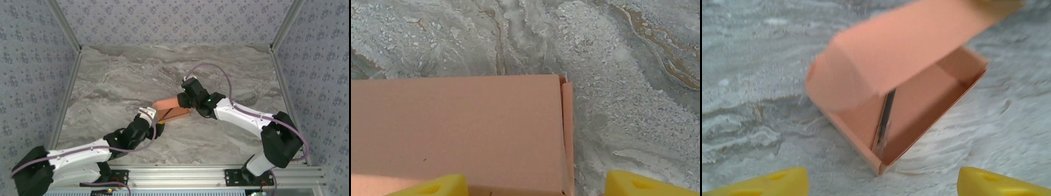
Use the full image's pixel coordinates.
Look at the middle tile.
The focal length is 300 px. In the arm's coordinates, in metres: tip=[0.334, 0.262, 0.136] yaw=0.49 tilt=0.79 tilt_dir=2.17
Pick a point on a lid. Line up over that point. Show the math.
Lid: pixel (441, 127)
Going straight down, the gripper lands at: (536, 186)
Error right in the picture ≈ -0.044 m
Error up in the picture ≈ 0.024 m
Picture right, in the arm's axes = (cos(yaw), sin(yaw)) = (cos(0.49), sin(0.49)) = (0.882, 0.471)
Picture up, in the arm's axes = (-sin(yaw), cos(yaw)) = (-0.471, 0.882)
Move = error right × picture right + error up × picture up = -0.044 × (0.882, 0.471) + 0.024 × (-0.471, 0.882) = (-0.050, 0.000) m
Target = tip + move = (0.334, 0.262) + (-0.050, 0.000) = (0.284, 0.262) m
Length of the move = √((-0.050)² + 0.000²) = 0.050 m
Lined up already (within 0.02 m)? 0.050 ≥ 0.02, so no
